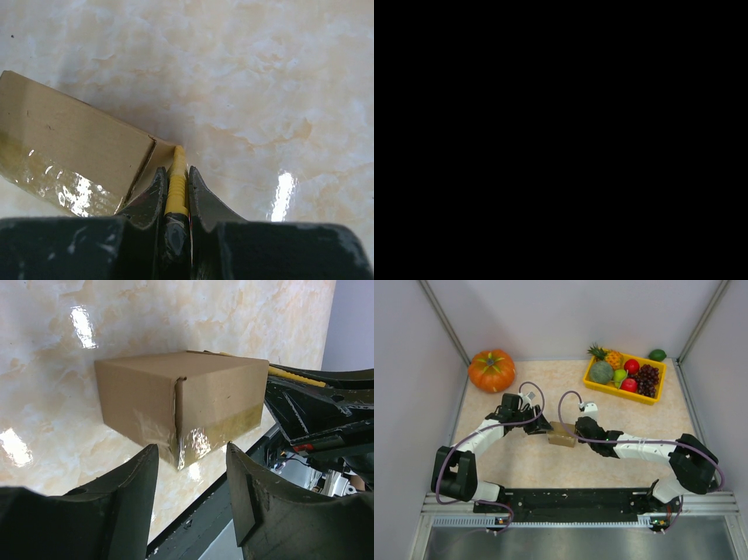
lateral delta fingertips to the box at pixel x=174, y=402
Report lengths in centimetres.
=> The side-to-side move that centers the gripper on the box at pixel x=174, y=402 is 1.0 centimeters to the left.
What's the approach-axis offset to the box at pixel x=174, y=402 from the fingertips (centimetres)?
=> Ignoring sideways offset, the box at pixel x=174, y=402 is ahead of the fingertips along the tool axis by 1.1 centimeters.
